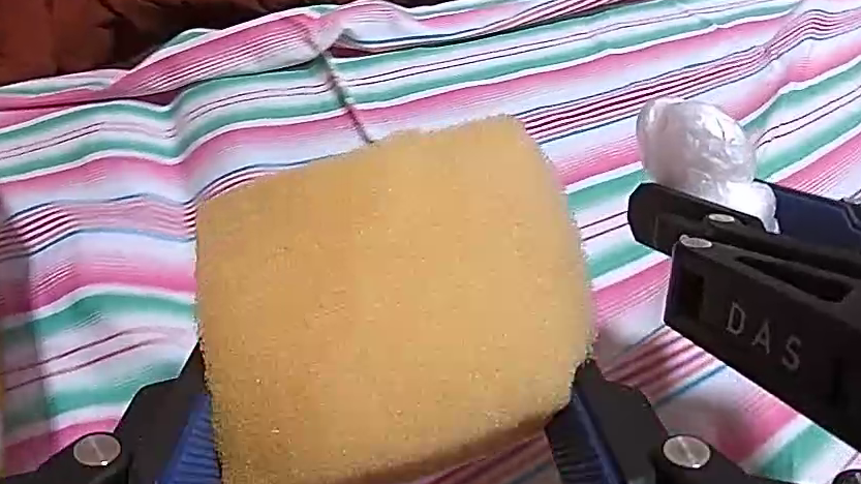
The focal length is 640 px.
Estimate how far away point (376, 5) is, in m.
0.45
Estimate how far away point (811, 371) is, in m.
0.09
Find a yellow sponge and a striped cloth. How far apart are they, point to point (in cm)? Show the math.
Yellow sponge: pixel (386, 315), depth ≈ 9.5 cm
Striped cloth: pixel (766, 53), depth ≈ 45.3 cm
Offset across the image ≈ 33.0 cm
Depth offset = 45.3 − 9.5 = 35.8 cm
Distance = √(offset across the image² + depth offset²) = √(33.0² + 35.8²) = 48.7 cm
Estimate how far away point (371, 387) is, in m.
0.09
